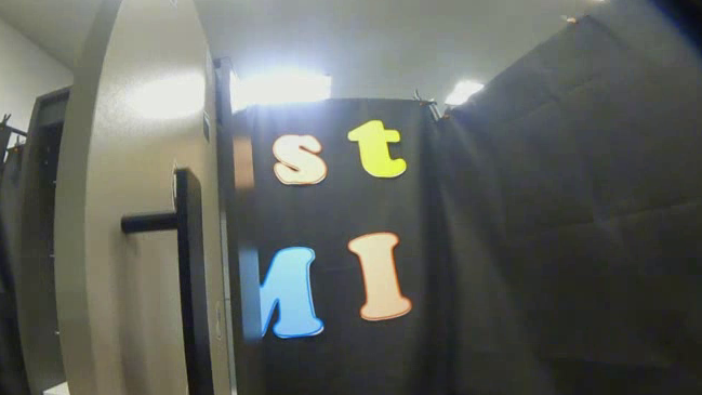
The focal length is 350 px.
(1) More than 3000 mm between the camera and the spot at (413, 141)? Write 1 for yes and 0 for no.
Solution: 0
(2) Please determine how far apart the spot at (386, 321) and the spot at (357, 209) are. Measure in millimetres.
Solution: 451
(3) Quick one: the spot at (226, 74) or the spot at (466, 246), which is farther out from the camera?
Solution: spot at (466, 246)
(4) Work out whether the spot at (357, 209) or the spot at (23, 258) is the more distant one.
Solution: spot at (357, 209)
